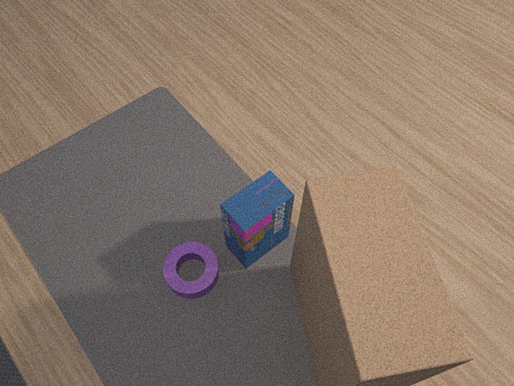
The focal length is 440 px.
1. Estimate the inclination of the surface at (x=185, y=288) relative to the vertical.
~89°
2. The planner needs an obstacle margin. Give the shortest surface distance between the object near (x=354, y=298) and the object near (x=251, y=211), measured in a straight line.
~2.9 centimeters
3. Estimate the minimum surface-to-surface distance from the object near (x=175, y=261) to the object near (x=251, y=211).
~1.9 centimeters
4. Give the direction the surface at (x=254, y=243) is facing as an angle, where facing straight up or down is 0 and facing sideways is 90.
~90°
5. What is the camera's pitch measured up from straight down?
~30°
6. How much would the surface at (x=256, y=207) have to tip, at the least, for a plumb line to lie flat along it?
~90°
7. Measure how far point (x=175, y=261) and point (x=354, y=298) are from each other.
~24.2 centimeters
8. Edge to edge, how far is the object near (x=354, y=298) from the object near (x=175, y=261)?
~7.8 centimeters
